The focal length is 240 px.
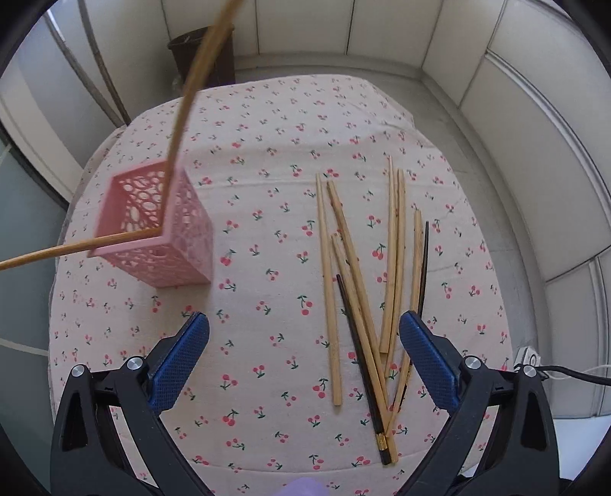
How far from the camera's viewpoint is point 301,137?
0.280 metres

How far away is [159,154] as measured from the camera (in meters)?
0.271

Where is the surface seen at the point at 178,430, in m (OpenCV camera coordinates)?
(-0.121, 0.173, 0.149)

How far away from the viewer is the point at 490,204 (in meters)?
0.596

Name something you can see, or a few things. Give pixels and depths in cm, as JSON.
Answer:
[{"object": "pink lattice basket", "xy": [180, 244], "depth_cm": 14.2}, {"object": "cherry-print tablecloth", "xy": [267, 126], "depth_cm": 28.9}, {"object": "loose chopsticks", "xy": [359, 290], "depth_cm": 20.8}]

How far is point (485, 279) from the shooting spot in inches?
8.62

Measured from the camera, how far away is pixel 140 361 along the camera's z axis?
0.198 feet

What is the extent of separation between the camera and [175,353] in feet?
0.234

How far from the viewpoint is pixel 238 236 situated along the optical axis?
9.10 inches

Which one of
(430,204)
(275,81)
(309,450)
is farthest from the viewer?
(275,81)

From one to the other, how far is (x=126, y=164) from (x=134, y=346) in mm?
274

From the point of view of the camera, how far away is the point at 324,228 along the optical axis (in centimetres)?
23.3

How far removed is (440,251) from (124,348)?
0.359 metres

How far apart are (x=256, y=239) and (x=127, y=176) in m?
0.139

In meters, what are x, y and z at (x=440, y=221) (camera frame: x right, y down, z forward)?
(0.161, -0.032, 0.247)

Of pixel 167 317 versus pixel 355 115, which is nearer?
pixel 167 317

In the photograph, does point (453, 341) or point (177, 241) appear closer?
point (177, 241)

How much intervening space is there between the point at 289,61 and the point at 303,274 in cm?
109.5
